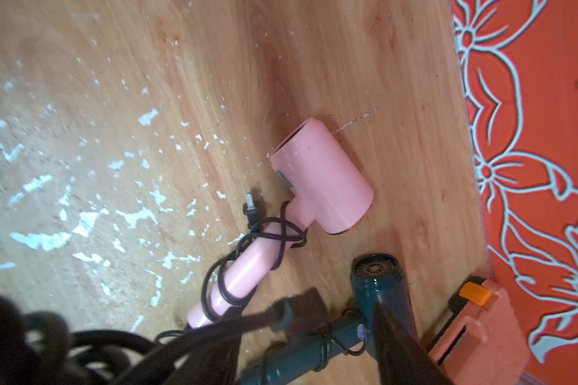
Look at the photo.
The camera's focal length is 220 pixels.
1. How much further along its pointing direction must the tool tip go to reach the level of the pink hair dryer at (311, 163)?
0.149 meters
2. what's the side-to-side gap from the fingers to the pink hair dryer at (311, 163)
right: 0.002 meters
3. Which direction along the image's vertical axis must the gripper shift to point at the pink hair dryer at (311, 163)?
up
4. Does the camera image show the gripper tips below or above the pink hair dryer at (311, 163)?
below
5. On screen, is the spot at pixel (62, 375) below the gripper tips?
yes
